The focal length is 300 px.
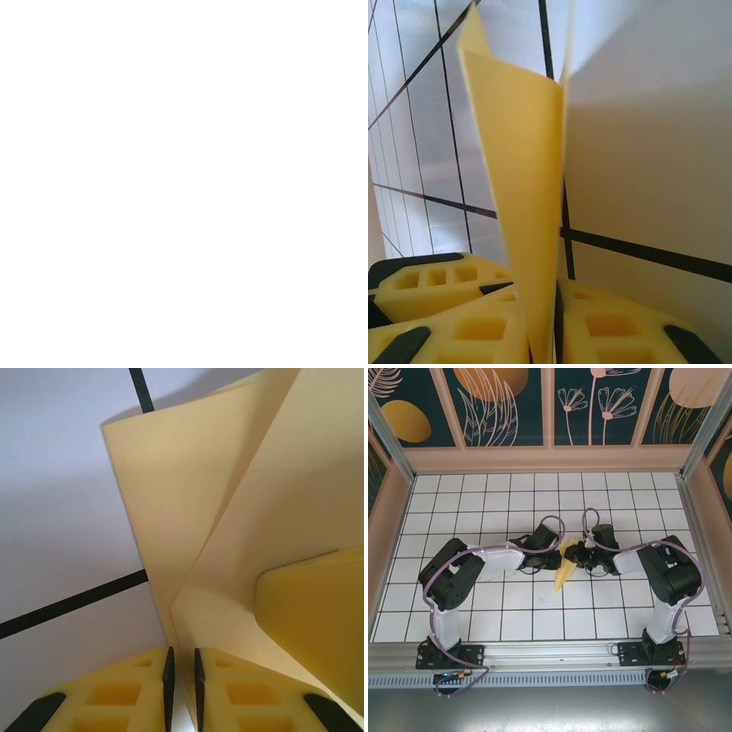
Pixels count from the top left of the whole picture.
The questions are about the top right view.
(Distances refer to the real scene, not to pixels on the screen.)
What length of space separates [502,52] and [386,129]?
1.020 feet

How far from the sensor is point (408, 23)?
0.730ft

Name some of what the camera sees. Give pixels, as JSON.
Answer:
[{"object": "paper", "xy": [520, 174]}]

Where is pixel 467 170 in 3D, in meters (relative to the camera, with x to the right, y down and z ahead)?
(-0.049, -0.007, 0.174)

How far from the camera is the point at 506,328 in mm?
63

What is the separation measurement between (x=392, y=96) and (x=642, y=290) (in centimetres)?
32.1

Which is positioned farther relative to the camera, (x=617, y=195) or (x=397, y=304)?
(x=397, y=304)

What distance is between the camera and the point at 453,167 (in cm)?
19.3

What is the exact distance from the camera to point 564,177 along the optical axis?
0.338 feet

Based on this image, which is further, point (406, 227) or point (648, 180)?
point (406, 227)

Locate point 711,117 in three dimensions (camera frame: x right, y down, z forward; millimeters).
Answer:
(33, -13, 62)

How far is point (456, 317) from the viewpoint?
6.7 cm

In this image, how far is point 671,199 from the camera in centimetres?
7.3

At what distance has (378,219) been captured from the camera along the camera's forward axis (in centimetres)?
63.0

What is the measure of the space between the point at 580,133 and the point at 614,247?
3.6 centimetres

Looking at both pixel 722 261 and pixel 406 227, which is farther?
pixel 406 227

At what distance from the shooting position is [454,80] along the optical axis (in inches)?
6.59
